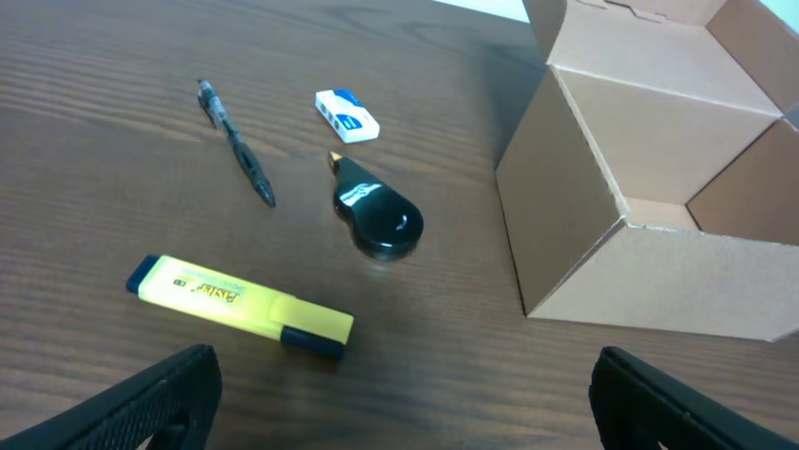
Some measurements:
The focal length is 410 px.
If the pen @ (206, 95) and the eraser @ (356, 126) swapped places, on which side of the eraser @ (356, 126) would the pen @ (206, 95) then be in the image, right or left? right
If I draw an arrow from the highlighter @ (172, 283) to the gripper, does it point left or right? right
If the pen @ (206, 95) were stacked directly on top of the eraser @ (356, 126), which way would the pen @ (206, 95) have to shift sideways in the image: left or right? right
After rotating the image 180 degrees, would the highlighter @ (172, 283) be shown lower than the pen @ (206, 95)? no
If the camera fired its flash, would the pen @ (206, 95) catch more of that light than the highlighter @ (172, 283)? no
